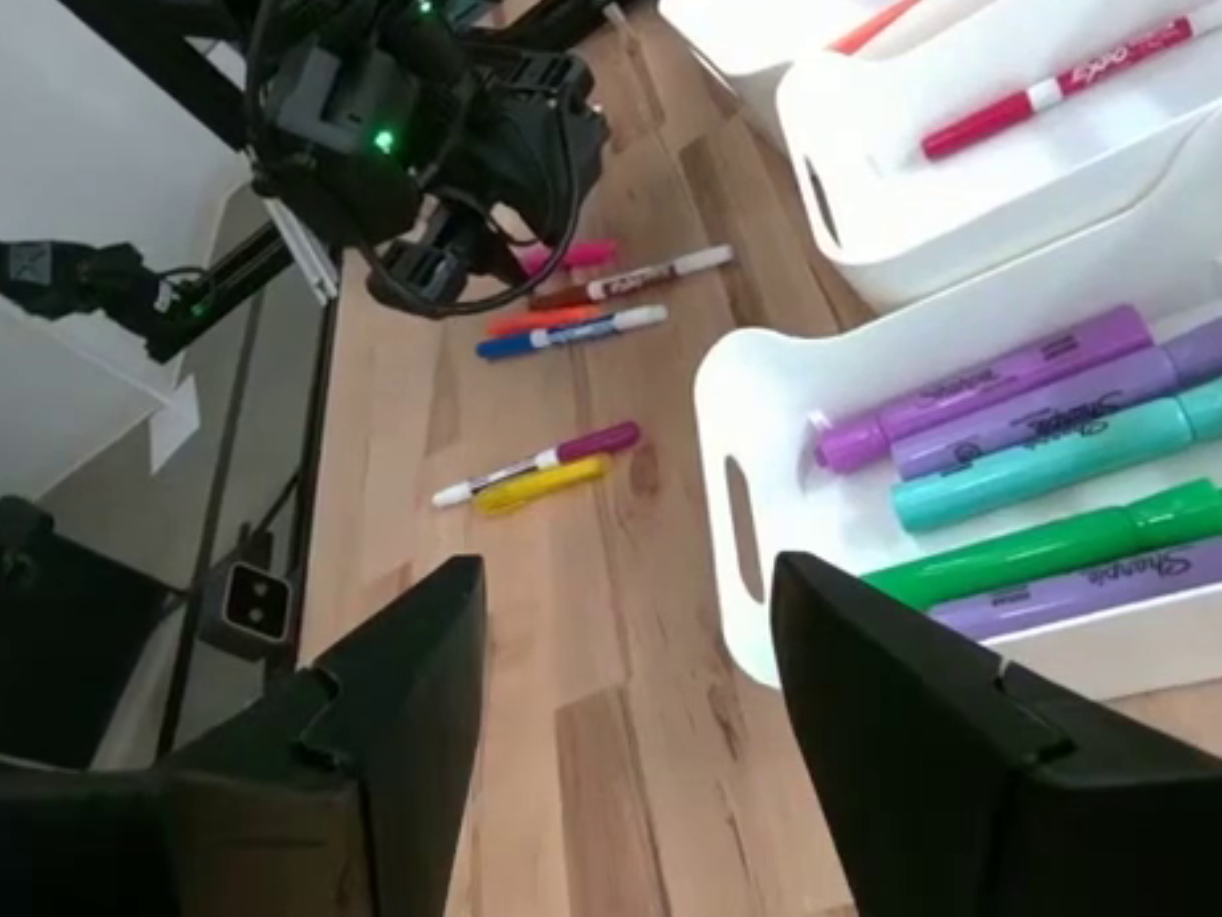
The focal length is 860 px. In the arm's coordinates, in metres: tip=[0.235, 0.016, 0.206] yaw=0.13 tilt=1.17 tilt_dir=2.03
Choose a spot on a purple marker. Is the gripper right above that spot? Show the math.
Purple marker: at (1167, 369)
Spot straight below the gripper: (1067, 899)
Error right in the image ≈ 0.086 m
Error up in the image ≈ 0.139 m
Image right, in the arm's axes = (cos(yaw), sin(yaw)) = (cos(0.13), sin(0.13)) = (0.992, 0.130)
Image up, in the arm's axes = (-sin(yaw), cos(yaw)) = (-0.130, 0.992)
Move = error right × image right + error up × image up = 0.086 × (0.992, 0.130) + 0.139 × (-0.130, 0.992) = (0.067, 0.149) m
New position = tip + move = (0.235, 0.016) + (0.067, 0.149) = (0.302, 0.165) m
Distance to move = √(0.067² + 0.149²) = 0.163 m
Lined up (within 0.02 m)? 0.163 ≥ 0.02, so no
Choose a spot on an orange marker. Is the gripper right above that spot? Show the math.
Orange marker: at (568, 316)
Spot straight below the gripper: (1067, 899)
Error right in the image ≈ -0.156 m
Error up in the image ≈ 0.329 m
Image right, in the arm's axes = (cos(yaw), sin(yaw)) = (cos(0.13), sin(0.13)) = (0.992, 0.130)
Image up, in the arm's axes = (-sin(yaw), cos(yaw)) = (-0.130, 0.992)
Move = error right × image right + error up × image up = -0.156 × (0.992, 0.130) + 0.329 × (-0.130, 0.992) = (-0.198, 0.306) m
New position = tip + move = (0.235, 0.016) + (-0.198, 0.306) = (0.037, 0.322) m
Distance to move = √((-0.198)² + 0.306²) = 0.364 m
Lined up (within 0.02 m)? 0.364 ≥ 0.02, so no
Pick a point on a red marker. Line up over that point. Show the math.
Red marker: at (992, 120)
Spot straight below the gripper: (1067, 899)
Error right in the image ≈ 0.080 m (measured parallel to the ground, though from here the point appears left of the landing spot)
Error up in the image ≈ 0.297 m
Image right, in the arm's axes = (cos(yaw), sin(yaw)) = (cos(0.13), sin(0.13)) = (0.992, 0.130)
Image up, in the arm's axes = (-sin(yaw), cos(yaw)) = (-0.130, 0.992)
Move = error right × image right + error up × image up = 0.080 × (0.992, 0.130) + 0.297 × (-0.130, 0.992) = (0.041, 0.305) m
New position = tip + move = (0.235, 0.016) + (0.041, 0.305) = (0.276, 0.321) m
Distance to move = √(0.041² + 0.305²) = 0.308 m
Lined up to begin with (within 0.02 m)? 0.308 ≥ 0.02, so no
